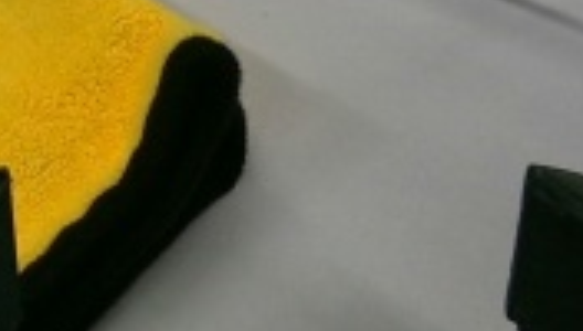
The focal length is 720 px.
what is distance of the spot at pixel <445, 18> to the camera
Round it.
7 inches
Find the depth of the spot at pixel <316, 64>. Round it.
7 inches
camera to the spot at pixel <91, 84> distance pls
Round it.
6 inches
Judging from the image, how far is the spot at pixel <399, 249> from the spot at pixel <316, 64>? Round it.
2 inches
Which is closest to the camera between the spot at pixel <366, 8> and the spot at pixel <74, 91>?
the spot at pixel <74, 91>
